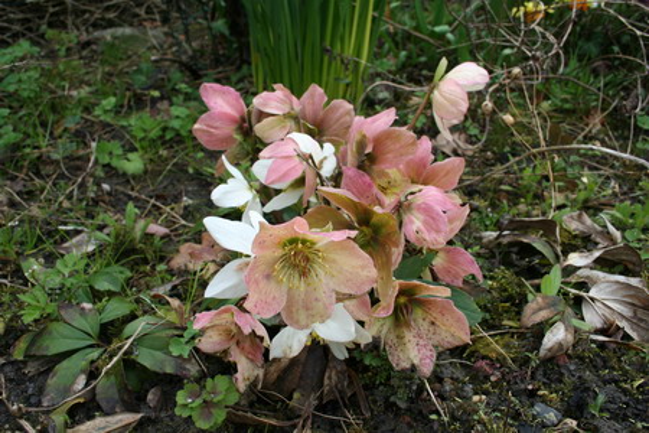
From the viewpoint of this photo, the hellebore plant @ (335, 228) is 24.9 inches away.
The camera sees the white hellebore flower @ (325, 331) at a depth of 25.1 inches.
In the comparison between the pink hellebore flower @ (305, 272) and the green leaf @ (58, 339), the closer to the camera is the pink hellebore flower.
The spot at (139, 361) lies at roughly 28.2 inches from the camera.
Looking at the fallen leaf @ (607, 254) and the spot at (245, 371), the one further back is the fallen leaf @ (607, 254).
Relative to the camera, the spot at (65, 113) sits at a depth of 42.0 inches.
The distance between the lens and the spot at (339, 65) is 39.6 inches.
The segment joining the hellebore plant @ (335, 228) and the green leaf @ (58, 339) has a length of 9.6 inches.
